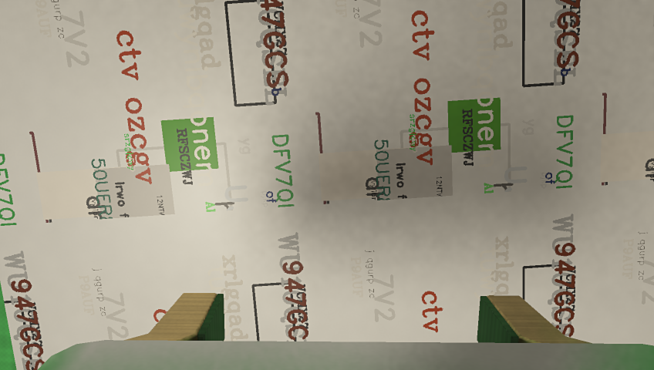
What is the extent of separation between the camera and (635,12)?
0.681ft

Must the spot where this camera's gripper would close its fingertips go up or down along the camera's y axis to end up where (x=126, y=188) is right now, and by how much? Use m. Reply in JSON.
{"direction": "up", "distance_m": 0.036}

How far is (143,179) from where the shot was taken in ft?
0.714

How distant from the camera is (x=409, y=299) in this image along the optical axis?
8.98 inches

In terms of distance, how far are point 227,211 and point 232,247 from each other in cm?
1.6

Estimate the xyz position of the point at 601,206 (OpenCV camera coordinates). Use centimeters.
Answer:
(12.0, 1.0, 22.2)

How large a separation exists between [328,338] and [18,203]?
148mm

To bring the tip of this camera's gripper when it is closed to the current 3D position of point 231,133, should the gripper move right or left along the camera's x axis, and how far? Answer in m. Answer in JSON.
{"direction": "left", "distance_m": 0.047}

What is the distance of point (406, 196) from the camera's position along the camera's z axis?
220 millimetres

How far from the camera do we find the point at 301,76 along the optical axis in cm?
21.1

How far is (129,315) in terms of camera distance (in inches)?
8.98

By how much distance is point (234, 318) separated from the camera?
0.229m

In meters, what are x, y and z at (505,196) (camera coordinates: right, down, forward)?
(0.078, 0.005, 0.220)

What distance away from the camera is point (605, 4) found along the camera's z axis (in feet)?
0.679

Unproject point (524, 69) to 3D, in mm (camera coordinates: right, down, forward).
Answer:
(82, -48, 211)

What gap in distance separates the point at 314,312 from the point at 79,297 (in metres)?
0.105

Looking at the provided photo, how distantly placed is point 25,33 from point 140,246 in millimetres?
99

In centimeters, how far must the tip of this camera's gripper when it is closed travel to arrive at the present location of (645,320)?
16.5

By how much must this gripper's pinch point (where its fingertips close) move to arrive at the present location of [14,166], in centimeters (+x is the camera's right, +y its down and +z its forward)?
(-14.1, -4.5, 7.2)

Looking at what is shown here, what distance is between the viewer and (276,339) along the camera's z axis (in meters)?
0.231

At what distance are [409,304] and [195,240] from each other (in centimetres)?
9.9

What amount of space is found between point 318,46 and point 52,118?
0.115 meters
